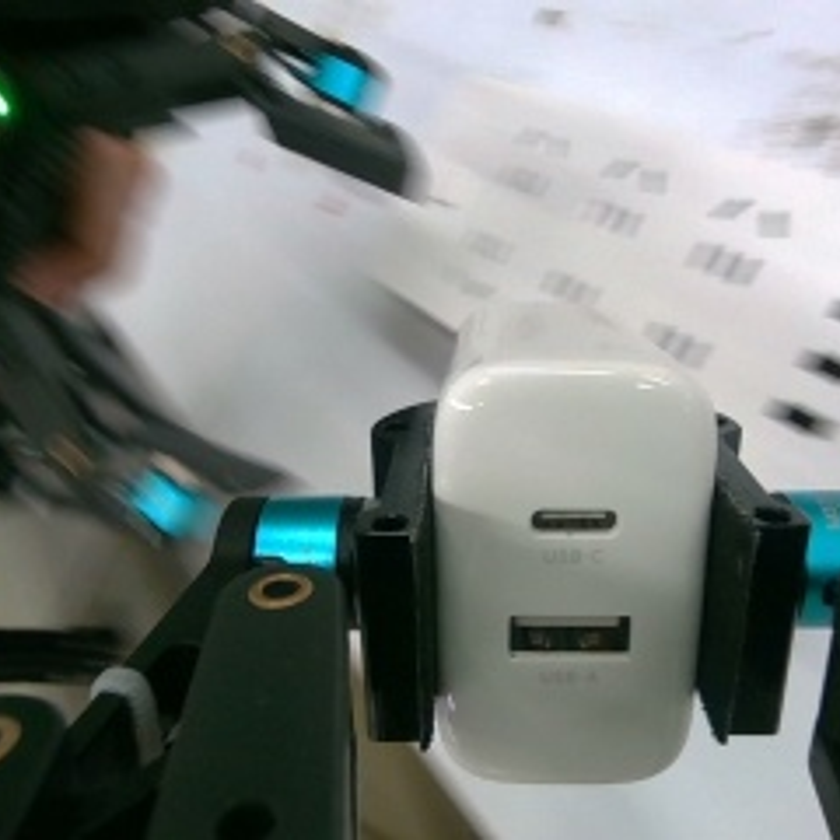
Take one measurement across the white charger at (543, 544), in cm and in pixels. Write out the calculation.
Actual size ≈ 3.0 cm
Endpoints: (439, 544), (705, 544)
Apparent size = 705 - 439 = 266 px
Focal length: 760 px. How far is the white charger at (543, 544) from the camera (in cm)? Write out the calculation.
Distance = focal length * actual size / apparent size = 760 * 3.0 / 266 = 8.6 cm
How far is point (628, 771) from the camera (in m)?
0.093
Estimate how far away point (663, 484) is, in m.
0.084
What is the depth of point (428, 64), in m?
0.354
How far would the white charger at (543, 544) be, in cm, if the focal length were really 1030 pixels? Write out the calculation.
Distance = focal length * actual size / apparent size = 1030 * 3.0 / 266 = 11.6 cm
